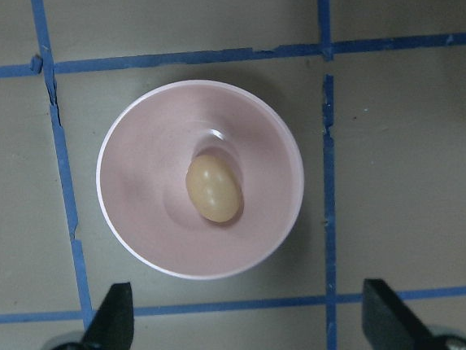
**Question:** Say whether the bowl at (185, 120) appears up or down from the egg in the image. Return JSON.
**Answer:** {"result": "up"}

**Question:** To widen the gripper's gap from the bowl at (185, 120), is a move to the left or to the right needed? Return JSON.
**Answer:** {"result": "right"}

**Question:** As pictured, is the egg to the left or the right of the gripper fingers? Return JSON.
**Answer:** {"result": "left"}

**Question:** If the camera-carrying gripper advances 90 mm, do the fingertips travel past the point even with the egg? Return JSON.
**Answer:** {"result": false}

